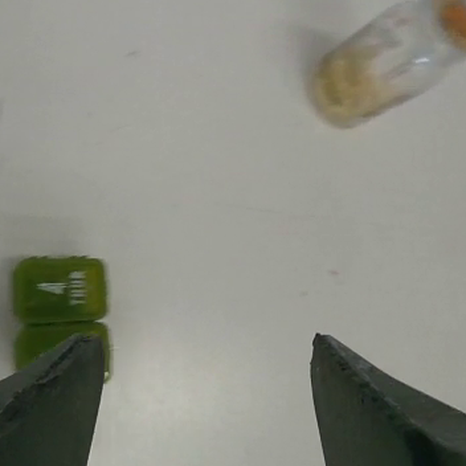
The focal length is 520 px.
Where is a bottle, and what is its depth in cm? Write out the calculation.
Location: (405, 49)
Edges: (375, 19), (423, 91)
Span in pixels = √((423 - 375)² + (91 - 19)²) = 87 px
Actual span ≈ 4.8 cm
Depth = focal length × actual span / span in pixels = 520 × 4.8 / 87 = 28.7 cm
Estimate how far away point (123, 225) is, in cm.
27.2
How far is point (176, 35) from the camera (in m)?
0.295
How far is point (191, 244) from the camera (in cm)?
28.8
